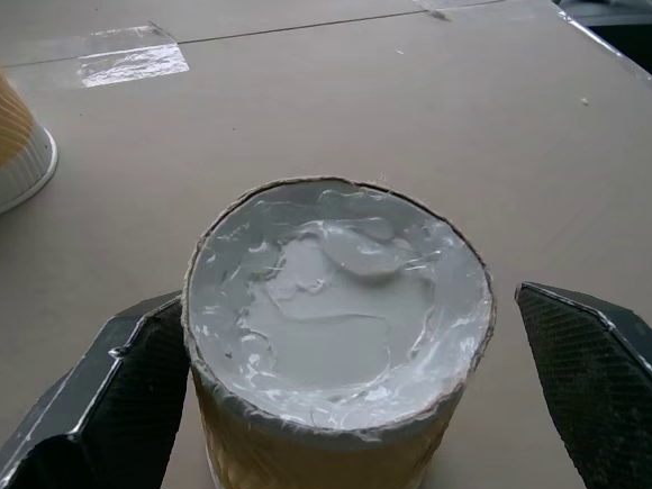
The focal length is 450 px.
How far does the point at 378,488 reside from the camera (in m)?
0.085

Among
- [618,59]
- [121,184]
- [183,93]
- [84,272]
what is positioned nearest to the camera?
[84,272]

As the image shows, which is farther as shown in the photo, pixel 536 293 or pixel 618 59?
pixel 618 59

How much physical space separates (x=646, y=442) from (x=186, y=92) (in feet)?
0.805

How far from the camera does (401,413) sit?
0.067m

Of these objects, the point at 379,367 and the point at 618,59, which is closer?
the point at 379,367

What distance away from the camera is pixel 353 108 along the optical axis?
24.2cm

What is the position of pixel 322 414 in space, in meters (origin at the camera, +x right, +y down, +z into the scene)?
(-0.001, 0.026, 0.067)

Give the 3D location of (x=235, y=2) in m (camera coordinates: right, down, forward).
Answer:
(-0.063, -0.170, 0.311)

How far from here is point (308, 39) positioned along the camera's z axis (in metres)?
0.285

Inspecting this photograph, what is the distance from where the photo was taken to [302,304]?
3.14 inches

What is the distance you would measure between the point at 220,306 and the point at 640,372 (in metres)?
0.065

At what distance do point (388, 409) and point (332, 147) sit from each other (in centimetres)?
16.8

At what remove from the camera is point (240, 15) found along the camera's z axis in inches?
11.87

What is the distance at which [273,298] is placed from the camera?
0.080 meters

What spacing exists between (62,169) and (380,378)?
19.2 cm

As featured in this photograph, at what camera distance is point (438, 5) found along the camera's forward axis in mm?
326

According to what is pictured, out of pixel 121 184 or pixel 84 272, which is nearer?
pixel 84 272

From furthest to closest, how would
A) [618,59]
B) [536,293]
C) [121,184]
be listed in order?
[618,59], [121,184], [536,293]

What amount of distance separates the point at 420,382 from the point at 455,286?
1.9 centimetres

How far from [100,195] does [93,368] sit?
0.150 m

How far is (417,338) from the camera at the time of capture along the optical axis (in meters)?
0.077

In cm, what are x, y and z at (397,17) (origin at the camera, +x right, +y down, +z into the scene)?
(5.0, -15.8, 31.2)
